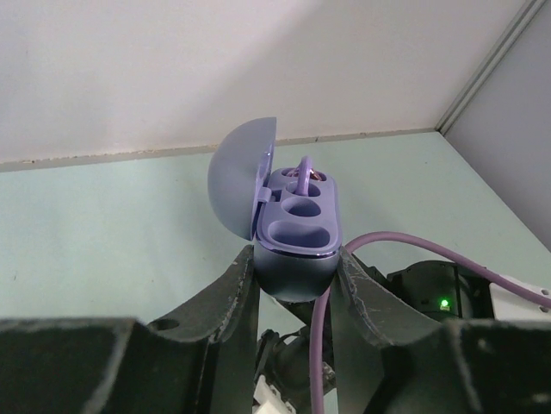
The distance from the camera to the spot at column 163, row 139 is 650 millimetres.
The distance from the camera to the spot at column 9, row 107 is 508 millimetres.
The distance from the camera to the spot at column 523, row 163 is 840 millimetres.
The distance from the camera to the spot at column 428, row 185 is 804 millimetres.
